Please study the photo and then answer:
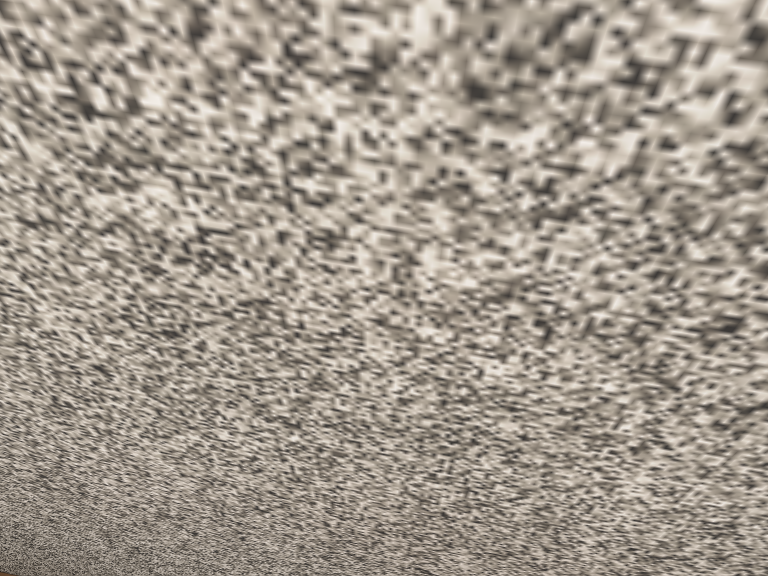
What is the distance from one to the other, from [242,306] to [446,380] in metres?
0.139

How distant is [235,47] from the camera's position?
0.271m

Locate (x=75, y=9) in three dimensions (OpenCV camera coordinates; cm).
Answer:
(-12.0, -10.8, 27.1)

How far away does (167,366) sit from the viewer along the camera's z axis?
20.34 inches

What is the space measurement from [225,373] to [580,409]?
249 millimetres

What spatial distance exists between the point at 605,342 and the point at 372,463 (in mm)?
276

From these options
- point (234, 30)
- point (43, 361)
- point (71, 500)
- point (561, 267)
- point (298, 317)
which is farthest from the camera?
point (71, 500)

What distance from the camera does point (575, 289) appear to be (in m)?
0.352

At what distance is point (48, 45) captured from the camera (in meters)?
0.288

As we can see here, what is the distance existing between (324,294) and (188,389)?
0.201 m

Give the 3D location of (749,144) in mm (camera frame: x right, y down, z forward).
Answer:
(138, -54, 262)

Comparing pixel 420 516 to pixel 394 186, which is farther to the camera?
pixel 420 516

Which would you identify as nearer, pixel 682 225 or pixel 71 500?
pixel 682 225

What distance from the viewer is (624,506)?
56.8cm

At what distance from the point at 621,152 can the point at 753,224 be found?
0.070 meters

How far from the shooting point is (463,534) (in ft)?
2.314

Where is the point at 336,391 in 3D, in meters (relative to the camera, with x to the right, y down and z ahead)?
(-0.034, 0.074, 0.497)

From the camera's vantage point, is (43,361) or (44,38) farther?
(43,361)

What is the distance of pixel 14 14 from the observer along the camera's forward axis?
278mm

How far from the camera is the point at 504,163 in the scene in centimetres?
29.3

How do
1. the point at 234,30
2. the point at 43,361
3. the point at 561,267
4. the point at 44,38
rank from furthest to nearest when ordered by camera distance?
the point at 43,361 > the point at 561,267 > the point at 44,38 > the point at 234,30

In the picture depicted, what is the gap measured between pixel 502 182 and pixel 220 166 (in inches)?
5.17

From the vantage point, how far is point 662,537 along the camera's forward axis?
60.8cm
